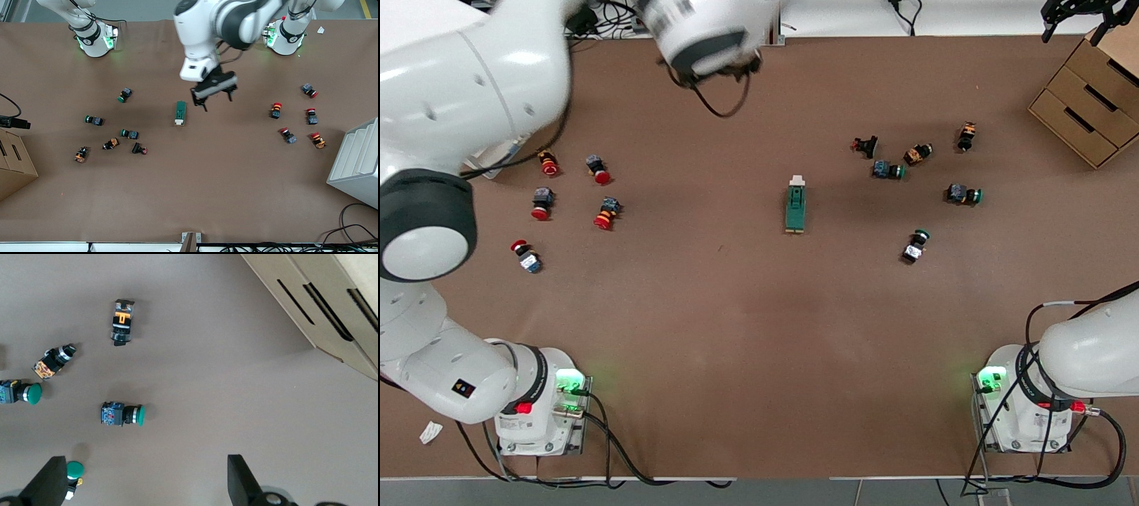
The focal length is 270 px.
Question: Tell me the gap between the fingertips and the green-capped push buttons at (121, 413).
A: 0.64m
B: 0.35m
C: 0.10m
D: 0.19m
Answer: B

